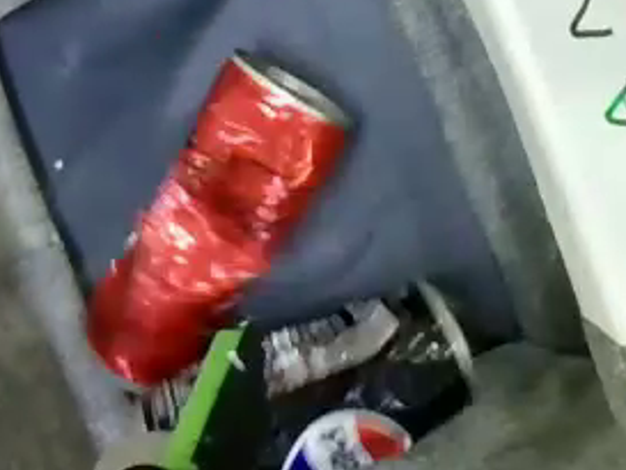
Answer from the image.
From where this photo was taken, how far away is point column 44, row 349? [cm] Depth: 32.9cm.
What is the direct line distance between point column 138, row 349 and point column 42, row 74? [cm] It's about 13.0cm.
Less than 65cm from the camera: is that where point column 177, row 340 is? Yes
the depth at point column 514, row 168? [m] It's roughly 0.294m from the lens.
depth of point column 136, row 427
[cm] About 35.1cm.
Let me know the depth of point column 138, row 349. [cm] That's 30.3cm.
